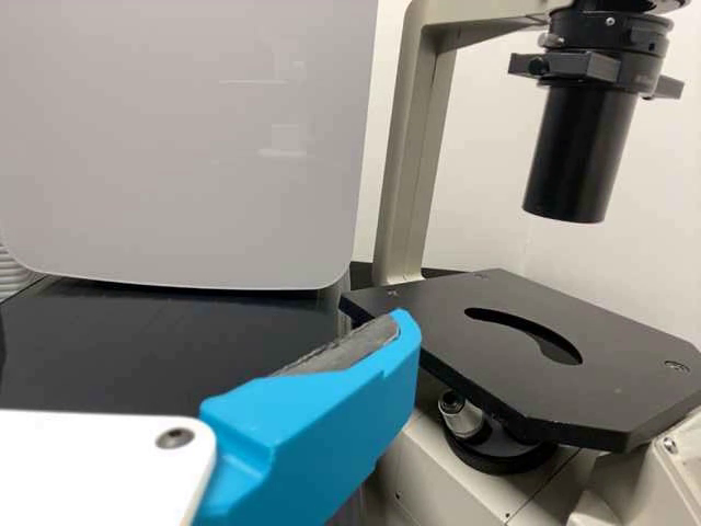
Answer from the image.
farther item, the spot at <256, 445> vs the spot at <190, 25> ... spot at <190, 25>
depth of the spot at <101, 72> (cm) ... 41.4
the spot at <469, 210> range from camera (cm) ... 86.6
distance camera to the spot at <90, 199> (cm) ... 45.6
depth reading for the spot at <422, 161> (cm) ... 43.2
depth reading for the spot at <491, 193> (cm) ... 84.6
